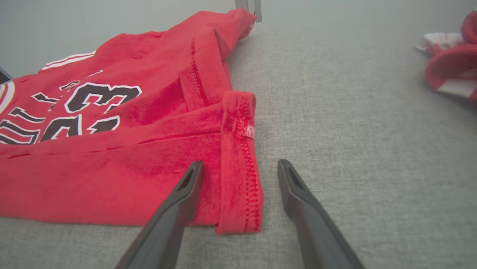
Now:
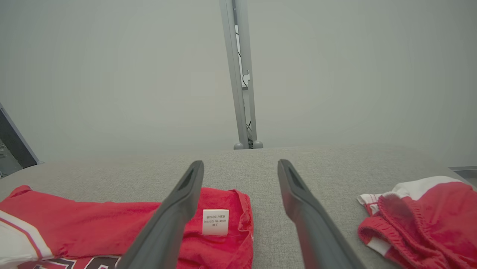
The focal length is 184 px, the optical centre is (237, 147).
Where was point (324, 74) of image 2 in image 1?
out of view
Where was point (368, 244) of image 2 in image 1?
[439, 88]
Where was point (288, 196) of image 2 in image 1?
on the gripper
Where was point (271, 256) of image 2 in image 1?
[290, 113]
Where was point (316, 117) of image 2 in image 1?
out of view
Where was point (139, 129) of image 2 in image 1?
[119, 30]
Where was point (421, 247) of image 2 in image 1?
out of view
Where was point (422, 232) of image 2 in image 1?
out of view
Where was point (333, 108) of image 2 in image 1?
out of view
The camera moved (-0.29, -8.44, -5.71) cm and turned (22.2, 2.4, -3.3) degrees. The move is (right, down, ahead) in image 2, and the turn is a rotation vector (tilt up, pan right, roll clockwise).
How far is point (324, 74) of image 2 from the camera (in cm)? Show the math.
Same point in image 1: out of view, so can't triangulate
Estimated depth ≈ 59.1 cm
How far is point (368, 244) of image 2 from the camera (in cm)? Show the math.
Same point in image 1: (439, 88)
Lens distortion: too large to triangulate
Estimated depth ≈ 18.6 cm
